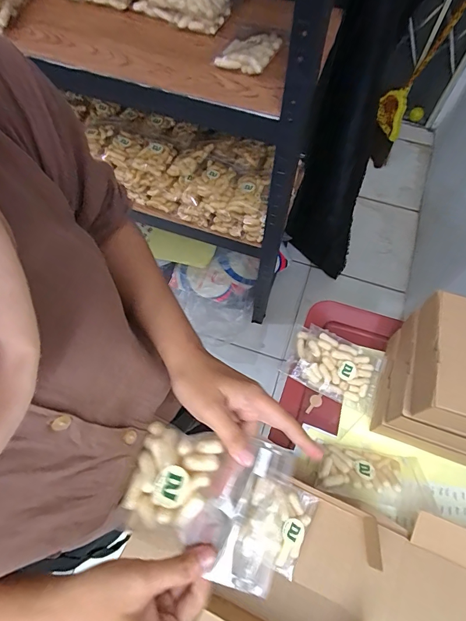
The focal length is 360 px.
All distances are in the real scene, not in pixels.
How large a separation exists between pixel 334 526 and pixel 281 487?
87 millimetres

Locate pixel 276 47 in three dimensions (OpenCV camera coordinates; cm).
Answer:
(7.3, -44.3, 61.5)

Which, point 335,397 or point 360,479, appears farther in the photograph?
point 335,397

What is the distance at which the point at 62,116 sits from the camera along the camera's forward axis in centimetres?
24.1

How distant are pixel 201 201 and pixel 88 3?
0.422 meters

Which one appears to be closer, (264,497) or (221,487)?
(221,487)

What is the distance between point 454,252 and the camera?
1407 mm

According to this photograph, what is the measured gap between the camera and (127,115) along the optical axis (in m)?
0.971

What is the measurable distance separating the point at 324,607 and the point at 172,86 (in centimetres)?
76.9

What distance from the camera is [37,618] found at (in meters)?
0.232

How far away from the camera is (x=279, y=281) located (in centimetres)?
151.8

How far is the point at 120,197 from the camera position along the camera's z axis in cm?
36.8

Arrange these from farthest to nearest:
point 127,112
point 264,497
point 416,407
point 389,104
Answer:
1. point 389,104
2. point 127,112
3. point 264,497
4. point 416,407

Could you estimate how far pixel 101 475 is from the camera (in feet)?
0.936

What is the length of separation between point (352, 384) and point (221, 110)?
48.6 centimetres

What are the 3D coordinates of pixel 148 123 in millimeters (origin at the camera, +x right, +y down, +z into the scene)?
(-231, -513, 1000)

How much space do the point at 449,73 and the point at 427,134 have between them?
0.925 feet

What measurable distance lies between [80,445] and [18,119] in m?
0.207

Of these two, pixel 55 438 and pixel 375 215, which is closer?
pixel 55 438

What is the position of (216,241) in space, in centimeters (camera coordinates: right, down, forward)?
(-4.4, -18.4, 97.1)

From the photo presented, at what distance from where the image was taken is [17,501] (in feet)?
0.713

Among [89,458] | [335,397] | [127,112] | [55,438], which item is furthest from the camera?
[127,112]

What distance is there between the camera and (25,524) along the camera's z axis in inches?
9.03
